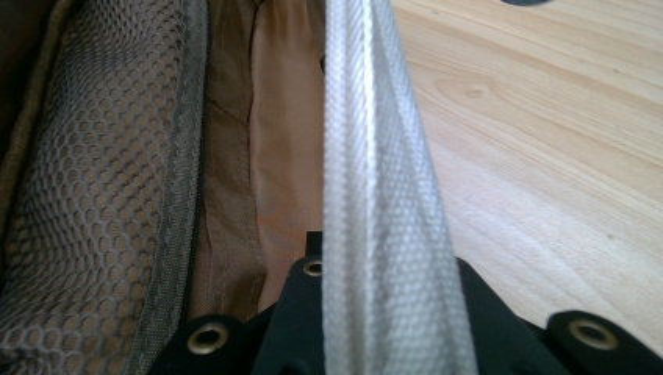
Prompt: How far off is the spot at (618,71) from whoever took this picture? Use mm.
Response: 188

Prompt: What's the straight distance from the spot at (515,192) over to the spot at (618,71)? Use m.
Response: 0.096

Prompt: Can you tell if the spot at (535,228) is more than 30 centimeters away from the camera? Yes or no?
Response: No.

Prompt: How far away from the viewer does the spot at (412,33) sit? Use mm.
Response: 222

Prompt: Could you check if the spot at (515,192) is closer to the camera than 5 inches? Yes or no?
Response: No.

